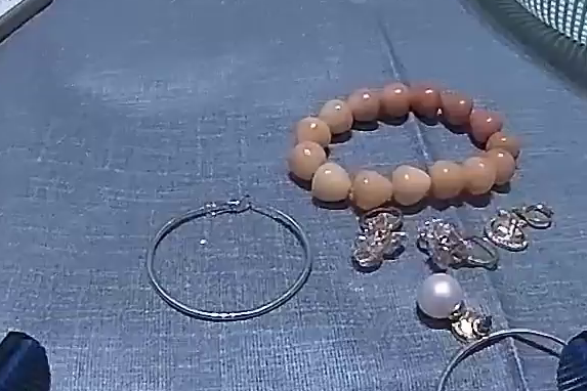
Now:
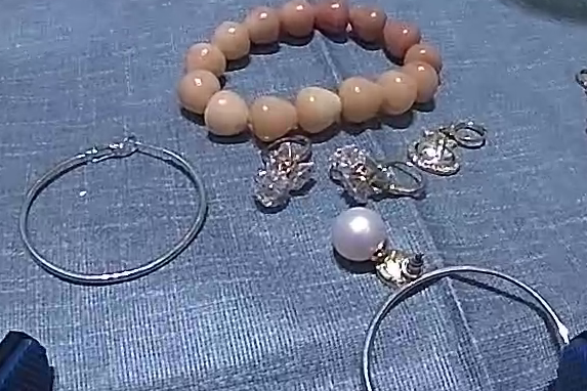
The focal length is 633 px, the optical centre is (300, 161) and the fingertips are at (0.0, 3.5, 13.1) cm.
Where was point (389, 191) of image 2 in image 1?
[467, 262]
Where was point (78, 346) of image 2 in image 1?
[195, 369]
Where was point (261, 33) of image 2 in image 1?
[363, 111]
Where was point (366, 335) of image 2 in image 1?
[439, 380]
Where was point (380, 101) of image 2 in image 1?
[464, 182]
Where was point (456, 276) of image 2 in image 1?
[518, 337]
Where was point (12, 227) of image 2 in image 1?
[140, 265]
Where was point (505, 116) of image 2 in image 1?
[571, 202]
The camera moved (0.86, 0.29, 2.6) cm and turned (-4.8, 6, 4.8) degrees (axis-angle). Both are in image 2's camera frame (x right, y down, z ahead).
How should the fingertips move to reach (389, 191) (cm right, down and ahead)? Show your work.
In image 1: (467, 262)
Lens distortion: too large to triangulate
Depth by eye: about 15.5 cm
Right of the camera = (x - centre x) * depth / focal length = (389 - 300) * 15.5 / 633 = 2.2 cm
Down from the camera = (y - centre y) * depth / focal length = (191 - 161) * 15.5 / 633 = 0.7 cm
From the fingertips = (right, down, depth) - fingertips = (2.2, 0.7, 15.5) - (0.0, 3.5, 13.1) = (2.2, -2.8, 2.4) cm
Between the fingers? no
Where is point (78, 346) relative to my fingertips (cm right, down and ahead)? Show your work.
In image 1: (195, 369)
Lens distortion: too large to triangulate
Depth by eye: about 12.1 cm
Right of the camera: about -4.6 cm
Down from the camera: about 3.8 cm
From the fingertips = (right, down, depth) - fingertips = (-4.6, 3.8, 12.1) - (0.0, 3.5, 13.1) = (-4.6, 0.3, -1.0) cm
Between the fingers? maybe
